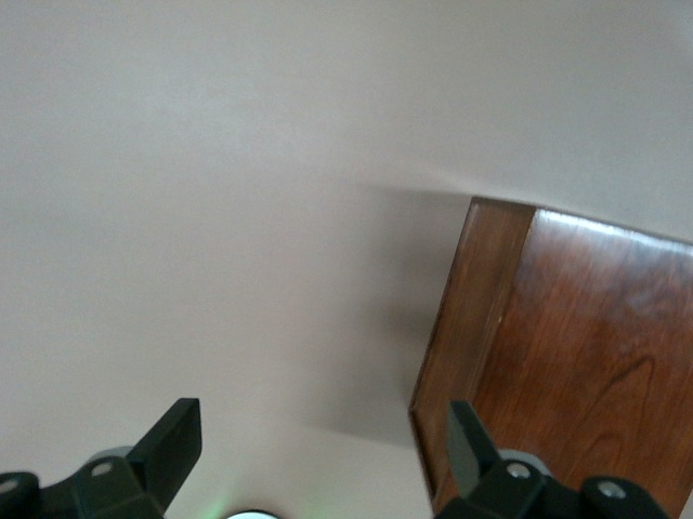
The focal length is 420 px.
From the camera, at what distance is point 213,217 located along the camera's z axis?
597 mm

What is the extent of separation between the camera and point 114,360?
2.100ft

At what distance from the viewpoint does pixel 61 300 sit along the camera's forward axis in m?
0.621

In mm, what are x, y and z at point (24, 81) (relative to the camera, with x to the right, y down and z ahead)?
(-438, -246, 560)

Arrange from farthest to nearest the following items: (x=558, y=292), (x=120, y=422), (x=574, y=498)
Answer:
(x=120, y=422) > (x=558, y=292) > (x=574, y=498)

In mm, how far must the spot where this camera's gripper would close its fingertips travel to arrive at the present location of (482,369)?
292

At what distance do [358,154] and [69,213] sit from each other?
16.58 inches

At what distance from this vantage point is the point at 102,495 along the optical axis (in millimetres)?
94

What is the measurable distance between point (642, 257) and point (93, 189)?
0.676 meters

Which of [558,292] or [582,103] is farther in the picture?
[582,103]

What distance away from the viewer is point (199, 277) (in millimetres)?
614

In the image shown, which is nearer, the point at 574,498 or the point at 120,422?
the point at 574,498

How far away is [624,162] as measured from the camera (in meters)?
0.579

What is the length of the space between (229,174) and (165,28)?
0.667 ft

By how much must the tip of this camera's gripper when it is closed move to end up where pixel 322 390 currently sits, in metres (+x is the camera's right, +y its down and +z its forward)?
(-0.033, 0.134, 0.484)

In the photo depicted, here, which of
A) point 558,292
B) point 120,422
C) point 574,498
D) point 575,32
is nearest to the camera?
point 574,498

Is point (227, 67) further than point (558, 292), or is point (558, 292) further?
point (227, 67)

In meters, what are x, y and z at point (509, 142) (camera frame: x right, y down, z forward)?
(0.219, -0.168, 0.574)

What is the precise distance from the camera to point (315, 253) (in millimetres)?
606

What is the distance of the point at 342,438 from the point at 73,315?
0.453 metres

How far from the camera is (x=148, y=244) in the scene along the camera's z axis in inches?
23.80

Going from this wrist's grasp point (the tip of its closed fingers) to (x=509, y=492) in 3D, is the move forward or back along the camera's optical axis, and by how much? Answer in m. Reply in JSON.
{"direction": "back", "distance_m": 0.068}

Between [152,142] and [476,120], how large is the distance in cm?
44.7

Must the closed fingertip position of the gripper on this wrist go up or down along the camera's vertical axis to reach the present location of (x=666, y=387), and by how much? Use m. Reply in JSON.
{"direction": "down", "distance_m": 0.062}

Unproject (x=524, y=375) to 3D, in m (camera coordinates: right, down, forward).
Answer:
(0.174, 0.111, 0.416)

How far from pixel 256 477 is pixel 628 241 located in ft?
2.057

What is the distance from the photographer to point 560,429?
428mm
